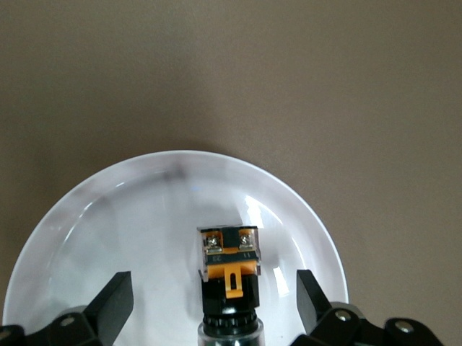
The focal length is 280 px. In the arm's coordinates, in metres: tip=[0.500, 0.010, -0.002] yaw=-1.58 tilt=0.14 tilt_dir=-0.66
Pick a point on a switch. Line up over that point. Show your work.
Switch: at (229, 270)
Spot straight below the gripper: (214, 275)
Offset right in the image: about 0.007 m
Offset up in the image: about 0.015 m
Image right, in the arm's axes = (cos(yaw), sin(yaw)) = (cos(-1.58), sin(-1.58)) = (-0.009, -1.000)
Image up, in the arm's axes = (-sin(yaw), cos(yaw)) = (1.000, -0.009)
Move = offset right * image right + offset up * image up = 0.007 * (-0.009, -1.000) + 0.015 * (1.000, -0.009) = (0.015, -0.007) m
New position = tip + move = (0.500, 0.010) + (0.015, -0.007) = (0.515, 0.003) m
Length of the move = sqrt(0.015^2 + (-0.007)^2) = 0.017 m
Lined up already (within 0.02 m)? 0.017 < 0.02, so yes
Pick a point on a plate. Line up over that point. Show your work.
Plate: at (109, 231)
Spot straight below the gripper: (214, 275)
Offset right in the image: about -0.059 m
Offset up in the image: about 0.027 m
Image right, in the arm's axes = (cos(yaw), sin(yaw)) = (cos(-1.58), sin(-1.58)) = (-0.009, -1.000)
Image up, in the arm's axes = (-sin(yaw), cos(yaw)) = (1.000, -0.009)
Move = offset right * image right + offset up * image up = -0.059 * (-0.009, -1.000) + 0.027 * (1.000, -0.009) = (0.028, 0.059) m
New position = tip + move = (0.500, 0.010) + (0.028, 0.059) = (0.528, 0.069) m
Length of the move = sqrt(0.028^2 + 0.059^2) = 0.065 m
Lined up already (within 0.02 m)? 0.065 >= 0.02, so no
